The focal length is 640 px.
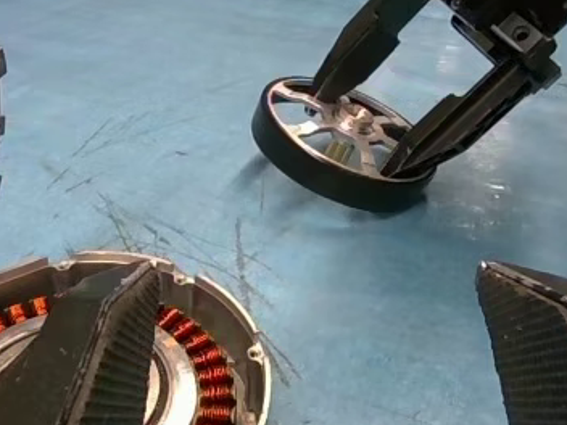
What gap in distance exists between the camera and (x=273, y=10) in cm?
51.8

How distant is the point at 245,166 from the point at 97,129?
0.082m

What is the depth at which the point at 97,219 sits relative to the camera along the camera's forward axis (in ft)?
0.820

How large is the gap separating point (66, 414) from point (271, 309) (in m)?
0.148

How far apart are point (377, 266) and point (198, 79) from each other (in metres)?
0.198

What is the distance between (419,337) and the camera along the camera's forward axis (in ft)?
0.663

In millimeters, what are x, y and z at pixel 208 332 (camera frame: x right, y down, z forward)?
(-20, 32, 167)

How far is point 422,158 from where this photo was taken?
254 millimetres

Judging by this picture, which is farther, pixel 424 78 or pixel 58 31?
pixel 58 31

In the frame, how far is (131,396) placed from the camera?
8.5cm

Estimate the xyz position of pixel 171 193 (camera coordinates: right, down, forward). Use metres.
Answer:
(-0.047, -0.008, 0.269)

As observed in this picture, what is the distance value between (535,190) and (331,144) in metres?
0.097

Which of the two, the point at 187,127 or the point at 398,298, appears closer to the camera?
the point at 398,298

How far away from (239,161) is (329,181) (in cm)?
5.6

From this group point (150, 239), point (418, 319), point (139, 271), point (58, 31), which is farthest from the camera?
point (58, 31)

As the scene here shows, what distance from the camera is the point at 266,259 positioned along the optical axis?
0.766 ft

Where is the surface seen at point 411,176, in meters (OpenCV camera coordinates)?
(0.053, -0.015, 0.266)

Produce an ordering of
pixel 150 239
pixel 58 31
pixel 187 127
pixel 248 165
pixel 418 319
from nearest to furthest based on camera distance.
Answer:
pixel 418 319, pixel 150 239, pixel 248 165, pixel 187 127, pixel 58 31

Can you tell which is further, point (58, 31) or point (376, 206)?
point (58, 31)

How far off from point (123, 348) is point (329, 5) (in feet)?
1.631

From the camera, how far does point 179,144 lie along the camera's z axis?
12.15 inches

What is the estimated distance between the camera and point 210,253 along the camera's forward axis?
23.5 cm

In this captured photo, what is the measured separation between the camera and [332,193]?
0.261 meters
